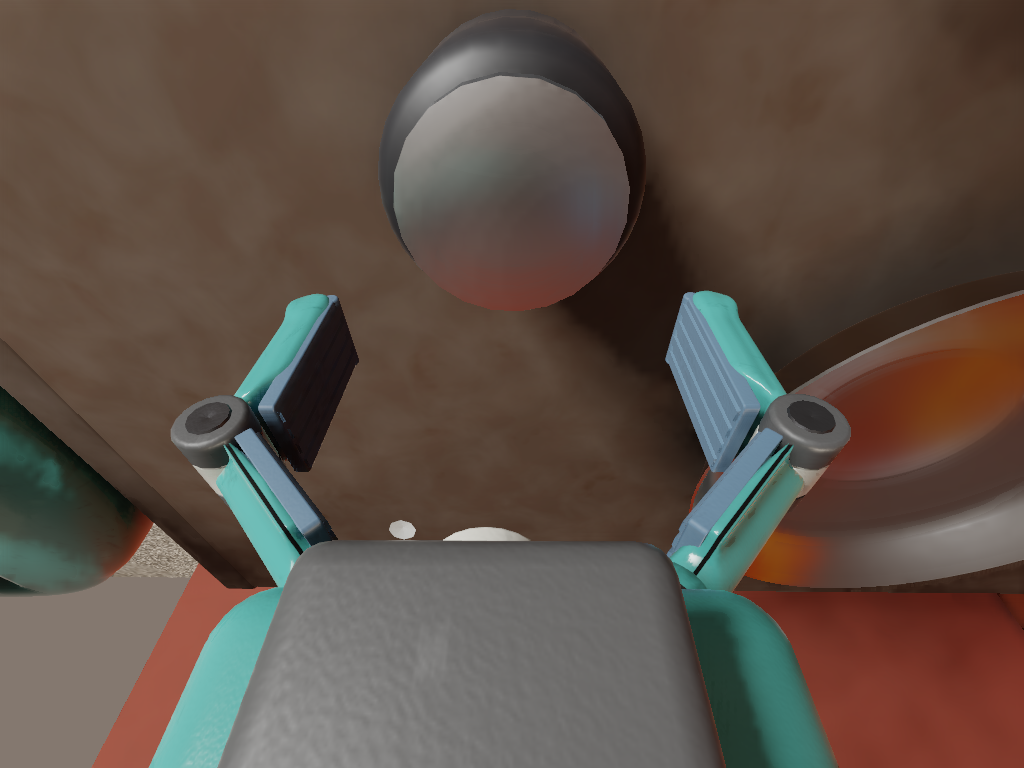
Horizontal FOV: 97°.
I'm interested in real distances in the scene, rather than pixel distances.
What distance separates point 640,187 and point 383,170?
0.086 m

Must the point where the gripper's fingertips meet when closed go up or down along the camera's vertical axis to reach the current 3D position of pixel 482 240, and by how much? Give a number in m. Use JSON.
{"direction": "up", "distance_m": 0.030}

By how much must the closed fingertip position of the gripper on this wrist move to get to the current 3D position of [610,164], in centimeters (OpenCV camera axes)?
(3.0, -4.8, 0.0)

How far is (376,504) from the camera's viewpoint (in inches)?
16.89

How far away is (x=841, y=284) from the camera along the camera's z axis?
0.257 meters

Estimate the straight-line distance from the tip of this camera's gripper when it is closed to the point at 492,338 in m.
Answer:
0.154

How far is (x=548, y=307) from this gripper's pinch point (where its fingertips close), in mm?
141

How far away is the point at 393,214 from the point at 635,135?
3.30 inches

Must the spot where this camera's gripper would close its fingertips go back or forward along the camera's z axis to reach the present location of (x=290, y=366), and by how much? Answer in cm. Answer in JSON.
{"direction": "back", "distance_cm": 3.0}

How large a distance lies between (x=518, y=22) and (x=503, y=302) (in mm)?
87

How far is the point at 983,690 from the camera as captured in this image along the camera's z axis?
119.7 centimetres

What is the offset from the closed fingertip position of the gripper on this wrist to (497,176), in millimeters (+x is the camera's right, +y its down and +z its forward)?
(-4, -45, 1)

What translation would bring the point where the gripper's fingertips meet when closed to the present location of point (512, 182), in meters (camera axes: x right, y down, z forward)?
(0.001, -0.044, 0.002)

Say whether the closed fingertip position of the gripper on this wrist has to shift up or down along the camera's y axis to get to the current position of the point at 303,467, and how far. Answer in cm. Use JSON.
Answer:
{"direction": "down", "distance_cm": 3.8}

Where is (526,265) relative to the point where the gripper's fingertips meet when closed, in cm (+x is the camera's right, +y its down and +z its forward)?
(0.5, -2.4, 2.1)

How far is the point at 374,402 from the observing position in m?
0.331

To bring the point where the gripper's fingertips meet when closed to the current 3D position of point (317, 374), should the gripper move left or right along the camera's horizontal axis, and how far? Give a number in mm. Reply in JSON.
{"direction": "left", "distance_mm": 49}

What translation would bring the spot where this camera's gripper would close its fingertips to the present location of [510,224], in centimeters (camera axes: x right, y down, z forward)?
(0.0, -3.4, 1.1)

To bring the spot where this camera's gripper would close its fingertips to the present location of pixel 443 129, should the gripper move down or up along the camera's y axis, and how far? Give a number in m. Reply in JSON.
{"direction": "up", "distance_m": 0.055}

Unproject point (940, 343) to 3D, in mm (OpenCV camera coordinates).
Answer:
(260, -25, 275)
